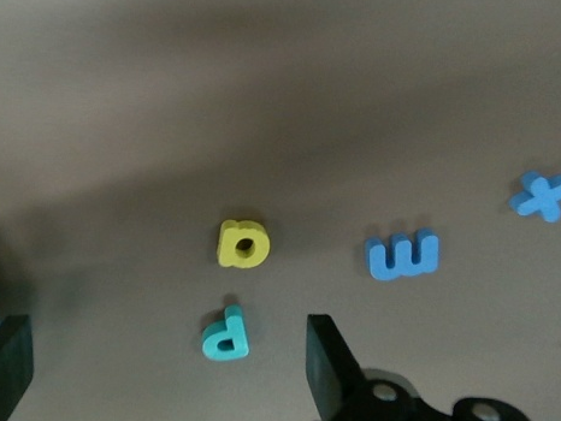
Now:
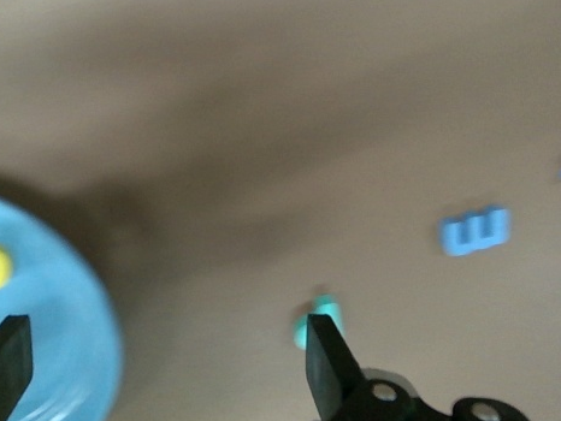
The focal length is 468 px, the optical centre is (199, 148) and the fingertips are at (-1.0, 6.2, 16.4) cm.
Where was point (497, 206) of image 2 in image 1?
[433, 230]
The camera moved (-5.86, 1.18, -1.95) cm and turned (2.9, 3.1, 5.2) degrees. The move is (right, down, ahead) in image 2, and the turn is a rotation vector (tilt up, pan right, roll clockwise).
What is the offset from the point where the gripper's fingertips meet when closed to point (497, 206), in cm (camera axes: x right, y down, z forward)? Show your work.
Match in image 1: (433, 230)
Lens distortion: small
With the camera's turn undone = (433, 230) rotated by (-2.9, -3.1, -5.2) degrees = (411, 232)
Parallax in x = 411 − 497 = -86 px
Pixels from centre = 411 − 199 = 212 px
Depth = (focal length × move right − pixels from centre × move ahead) / parallax = (468 × (-5.86) − 212 × (-1.95)) / (-86) = (-2742.48 − (-413.4)) / (-86) = -2329.08 / (-86) = 27.1 cm
Right of the camera = (x − centre x) × depth / focal length = (497 − 199) × 27.1 / 468 = 17.3 cm
Down from the camera = (y − centre y) × depth / focal length = (206 − 148) × 27.1 / 468 = 3.4 cm
Offset = (right, down, depth) − fingertips = (17.3, 3.4, 27.1) − (-1.0, 6.2, 16.4) = (18.3, -2.8, 10.7) cm
Between the fingers? no
